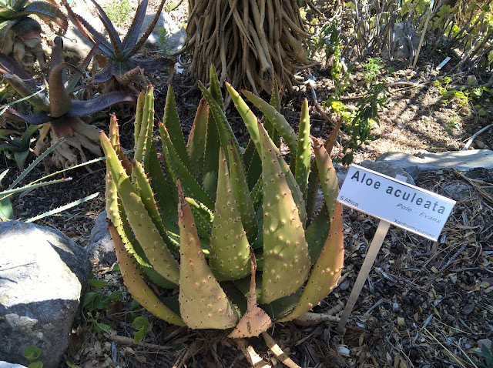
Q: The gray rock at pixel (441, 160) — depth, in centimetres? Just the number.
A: 181.2
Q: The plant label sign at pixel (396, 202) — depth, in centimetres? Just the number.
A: 109.5
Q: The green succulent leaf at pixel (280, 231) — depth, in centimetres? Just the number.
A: 104.0
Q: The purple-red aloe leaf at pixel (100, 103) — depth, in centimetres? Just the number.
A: 177.5
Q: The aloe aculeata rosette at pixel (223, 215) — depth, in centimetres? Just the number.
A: 103.3
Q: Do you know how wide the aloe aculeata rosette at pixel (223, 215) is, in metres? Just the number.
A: 0.445
